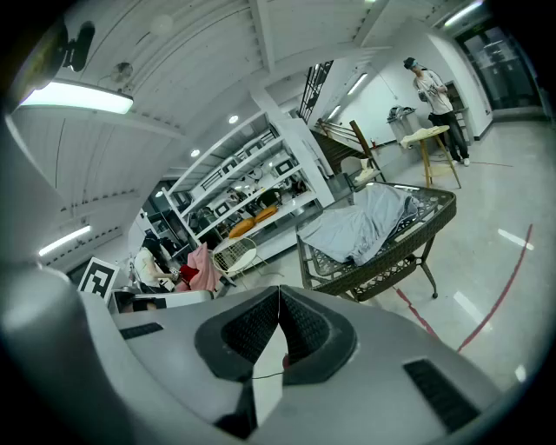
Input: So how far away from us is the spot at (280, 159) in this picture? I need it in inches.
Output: About 68.9 inches
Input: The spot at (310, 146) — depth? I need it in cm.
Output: About 370.2 centimeters
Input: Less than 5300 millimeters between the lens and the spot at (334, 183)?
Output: Yep
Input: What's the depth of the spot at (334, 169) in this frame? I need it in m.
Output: About 3.835 meters
